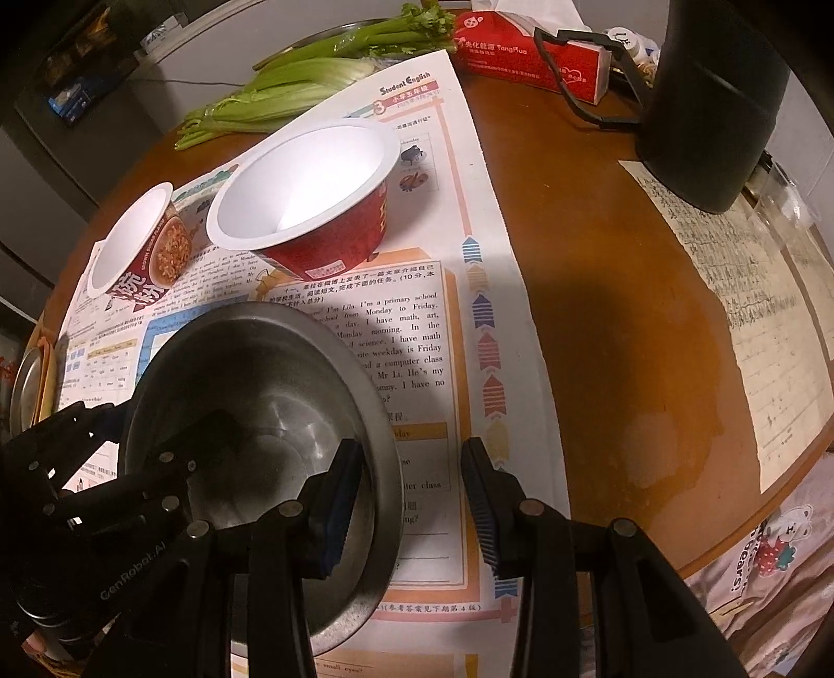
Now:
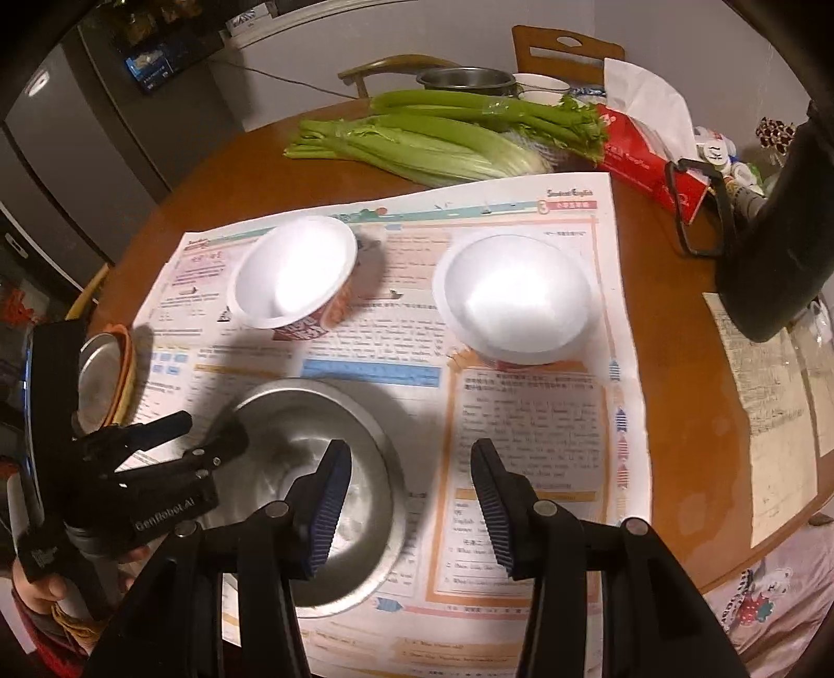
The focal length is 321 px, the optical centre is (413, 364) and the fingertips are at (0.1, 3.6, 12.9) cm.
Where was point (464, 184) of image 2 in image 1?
[301, 115]
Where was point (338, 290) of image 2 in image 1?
[148, 243]
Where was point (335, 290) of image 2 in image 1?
[143, 244]
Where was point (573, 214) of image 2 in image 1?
[412, 103]
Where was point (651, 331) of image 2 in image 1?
[541, 205]
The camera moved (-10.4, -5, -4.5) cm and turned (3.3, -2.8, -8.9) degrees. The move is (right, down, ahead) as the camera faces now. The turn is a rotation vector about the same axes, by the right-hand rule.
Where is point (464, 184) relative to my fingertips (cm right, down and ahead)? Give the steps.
Same point in image 1: (301, 115)
Lens distortion: too large to triangulate
Depth by eye ≈ 27.3 cm
Right of the camera ≈ 4.9 cm
Down from the camera ≈ -17.4 cm
From the fingertips = (right, down, depth) − fingertips = (4.9, -17.4, 27.3) − (0.1, 3.6, 12.9) = (4.8, -21.0, 14.4) cm
Between the fingers? no
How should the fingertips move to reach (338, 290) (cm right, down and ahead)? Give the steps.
Same point in image 1: (148, 243)
Lens distortion: too large to triangulate
Depth by eye ≈ 20.3 cm
Right of the camera ≈ -5.0 cm
Down from the camera ≈ -4.9 cm
From the fingertips = (right, down, depth) − fingertips = (-5.0, -4.9, 20.3) − (0.1, 3.6, 12.9) = (-5.1, -8.5, 7.4) cm
Between the fingers? no
